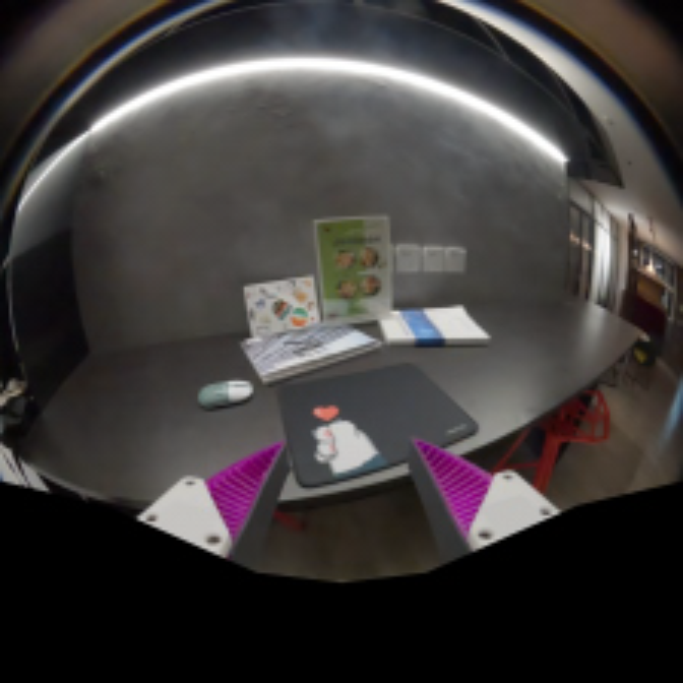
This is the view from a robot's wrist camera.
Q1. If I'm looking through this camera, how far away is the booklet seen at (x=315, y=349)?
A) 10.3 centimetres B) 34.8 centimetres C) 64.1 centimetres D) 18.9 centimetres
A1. C)

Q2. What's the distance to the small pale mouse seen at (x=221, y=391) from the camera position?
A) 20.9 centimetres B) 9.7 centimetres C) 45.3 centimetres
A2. C)

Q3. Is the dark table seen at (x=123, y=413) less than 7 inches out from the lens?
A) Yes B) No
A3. B)

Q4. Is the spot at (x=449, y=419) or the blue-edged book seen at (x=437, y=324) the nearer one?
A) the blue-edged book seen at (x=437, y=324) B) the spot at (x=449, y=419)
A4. B)

